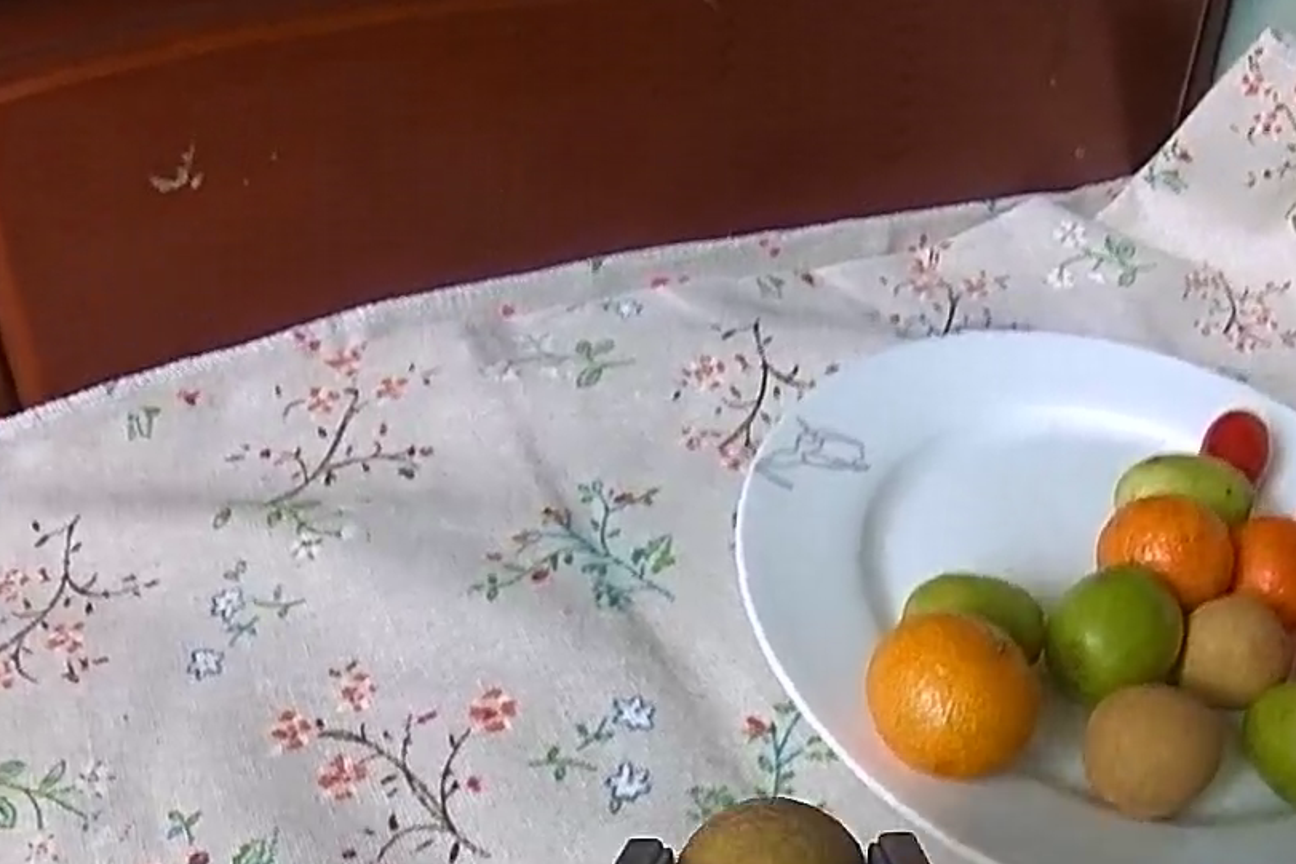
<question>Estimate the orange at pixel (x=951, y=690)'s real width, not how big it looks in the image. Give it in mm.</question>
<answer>34 millimetres.</answer>
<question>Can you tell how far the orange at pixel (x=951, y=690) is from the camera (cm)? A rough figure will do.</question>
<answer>22 centimetres.</answer>
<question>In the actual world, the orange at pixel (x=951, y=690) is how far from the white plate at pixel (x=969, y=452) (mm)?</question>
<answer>120 millimetres.</answer>
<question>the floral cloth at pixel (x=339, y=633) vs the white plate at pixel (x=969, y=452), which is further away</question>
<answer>The white plate.</answer>
